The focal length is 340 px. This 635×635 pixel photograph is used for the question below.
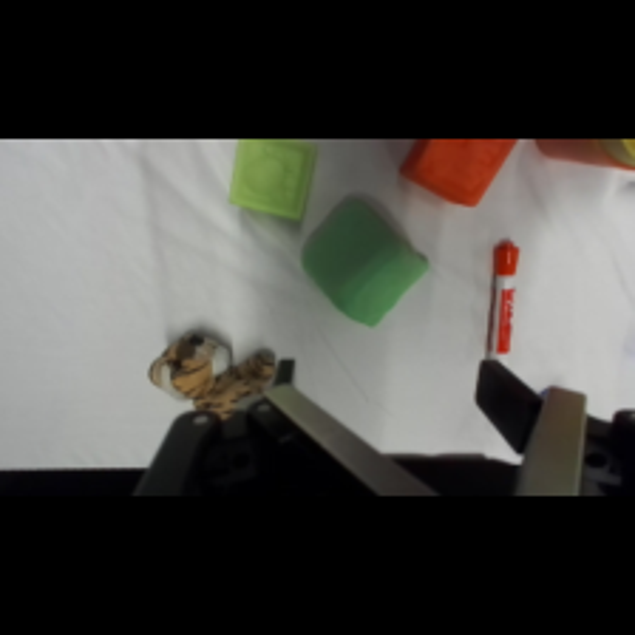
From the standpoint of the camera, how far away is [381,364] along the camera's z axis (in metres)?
0.36

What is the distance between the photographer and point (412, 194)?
30.1cm

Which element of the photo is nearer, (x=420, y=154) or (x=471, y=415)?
(x=420, y=154)

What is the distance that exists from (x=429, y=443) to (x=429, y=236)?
0.772 ft

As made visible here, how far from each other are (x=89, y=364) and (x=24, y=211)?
15.5 cm

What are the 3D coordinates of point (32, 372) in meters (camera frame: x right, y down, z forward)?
(-0.302, 0.054, 0.362)

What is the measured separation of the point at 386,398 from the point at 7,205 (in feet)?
1.33

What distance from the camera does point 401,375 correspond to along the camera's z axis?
36.6 centimetres

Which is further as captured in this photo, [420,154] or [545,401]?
[420,154]

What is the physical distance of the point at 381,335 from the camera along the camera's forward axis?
1.148 ft

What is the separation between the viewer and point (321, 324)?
1.134 feet

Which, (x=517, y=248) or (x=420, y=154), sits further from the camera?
(x=517, y=248)

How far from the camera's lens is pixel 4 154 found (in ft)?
0.95

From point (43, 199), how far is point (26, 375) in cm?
18.8

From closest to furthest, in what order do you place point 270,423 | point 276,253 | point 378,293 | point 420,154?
1. point 270,423
2. point 420,154
3. point 378,293
4. point 276,253

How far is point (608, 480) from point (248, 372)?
0.953 feet

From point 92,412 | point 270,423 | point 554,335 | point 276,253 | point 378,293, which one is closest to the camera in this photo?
point 270,423

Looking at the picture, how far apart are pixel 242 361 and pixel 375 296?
0.16 m

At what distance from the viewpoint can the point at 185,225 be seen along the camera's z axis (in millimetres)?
310

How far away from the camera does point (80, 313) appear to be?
13.36 inches

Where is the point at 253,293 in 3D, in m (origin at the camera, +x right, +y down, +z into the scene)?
(-0.063, -0.028, 0.333)

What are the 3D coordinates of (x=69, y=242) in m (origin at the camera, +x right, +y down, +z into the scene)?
(-0.229, -0.073, 0.315)

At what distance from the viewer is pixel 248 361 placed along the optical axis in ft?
1.13
